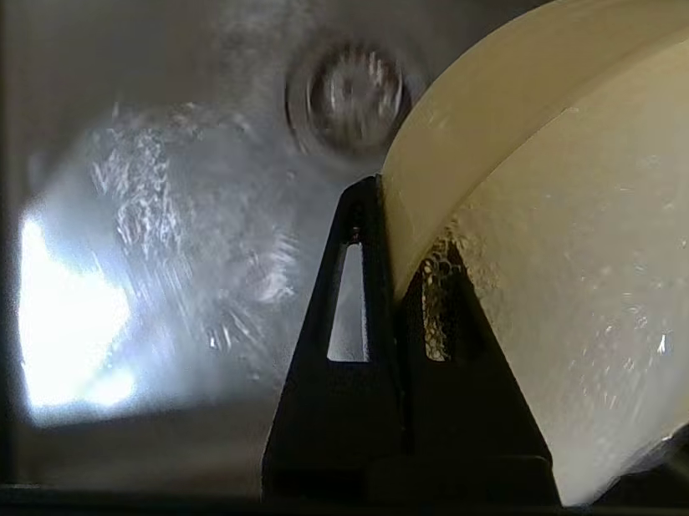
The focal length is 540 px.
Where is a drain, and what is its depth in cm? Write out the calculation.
Location: (354, 88)
Endpoints: (314, 152), (379, 44)
Span in the image = sqrt((379 - 314)**2 + (152 - 44)**2) = 126 px
Physical span ~ 9.8 cm
Distance from the camera = focal length * physical span / span in the image = 540 * 9.8 / 126 = 42.0 cm
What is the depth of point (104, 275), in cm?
36.8
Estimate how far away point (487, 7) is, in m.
0.44
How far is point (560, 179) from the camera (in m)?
0.15
